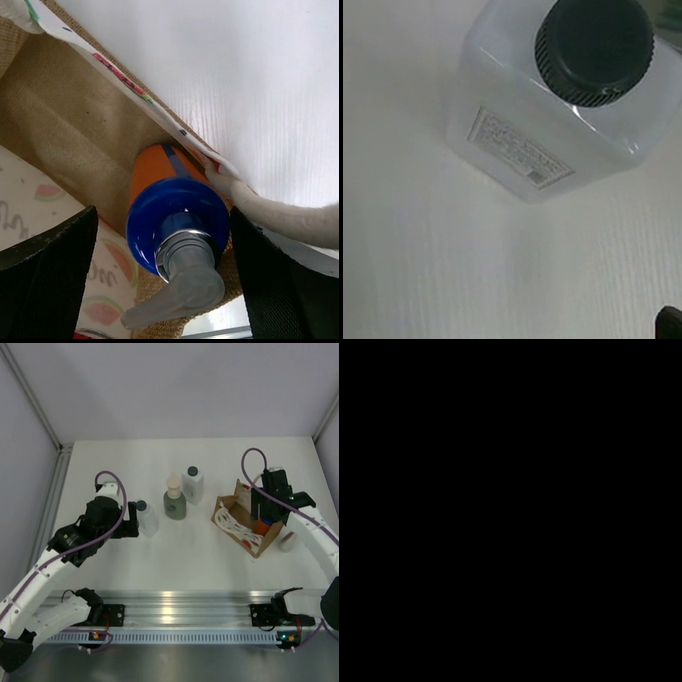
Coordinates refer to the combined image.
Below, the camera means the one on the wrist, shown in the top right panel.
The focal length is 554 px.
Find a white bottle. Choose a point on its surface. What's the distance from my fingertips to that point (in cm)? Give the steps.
Where the fingertips would meet: at (490, 322), depth ≈ 14.9 cm
White bottle: at (572, 81), depth ≈ 16.6 cm
Forward = object depth - fingertip depth = 16.6 - 14.9 = 1.7 cm
Right of the fingertips ≈ 2.5 cm
Down from the fingertips ≈ -7.0 cm
Distance = √(forward² + right² + down²) = √(1.7² + 2.5² + (-7.0)²) = 7.6 cm
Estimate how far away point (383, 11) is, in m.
0.33
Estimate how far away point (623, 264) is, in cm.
34.9
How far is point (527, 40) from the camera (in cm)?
17.8
